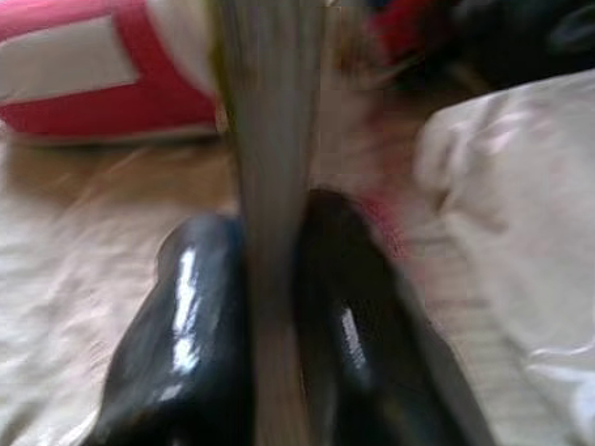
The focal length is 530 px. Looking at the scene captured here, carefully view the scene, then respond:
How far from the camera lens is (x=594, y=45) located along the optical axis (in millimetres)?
537

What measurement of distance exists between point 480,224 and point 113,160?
442 mm

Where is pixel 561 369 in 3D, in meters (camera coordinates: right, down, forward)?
(0.163, 0.091, 0.335)

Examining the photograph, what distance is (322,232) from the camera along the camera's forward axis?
7.7 centimetres

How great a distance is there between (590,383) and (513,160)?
0.194 metres

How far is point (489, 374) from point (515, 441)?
5.2 cm

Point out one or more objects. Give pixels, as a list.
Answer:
- thin book [271, 119]

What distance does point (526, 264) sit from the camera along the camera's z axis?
39.7cm

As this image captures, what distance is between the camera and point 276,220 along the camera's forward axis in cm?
7.9

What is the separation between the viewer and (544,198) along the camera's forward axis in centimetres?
40.6

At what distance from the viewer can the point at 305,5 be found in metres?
0.070

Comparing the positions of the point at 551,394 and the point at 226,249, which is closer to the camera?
the point at 226,249

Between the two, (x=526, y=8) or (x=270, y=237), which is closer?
(x=270, y=237)

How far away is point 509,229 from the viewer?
0.426 metres

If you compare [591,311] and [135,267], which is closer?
[591,311]

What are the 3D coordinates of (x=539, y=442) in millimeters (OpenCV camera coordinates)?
(148, 136, 331)

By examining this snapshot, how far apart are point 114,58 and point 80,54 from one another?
41mm

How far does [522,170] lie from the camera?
43.3 centimetres
